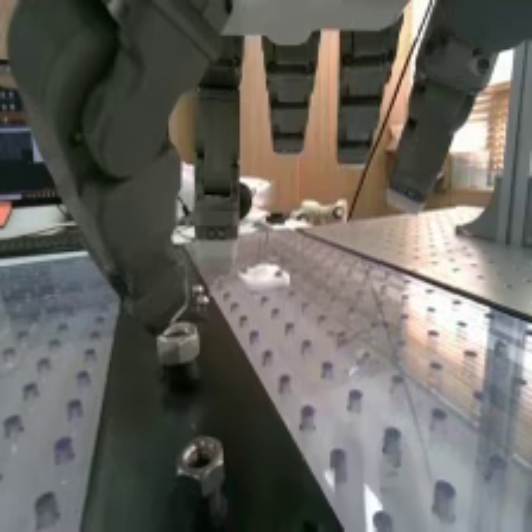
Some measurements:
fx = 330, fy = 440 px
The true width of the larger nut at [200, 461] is 13 millimetres.
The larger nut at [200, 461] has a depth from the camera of 95 millimetres.
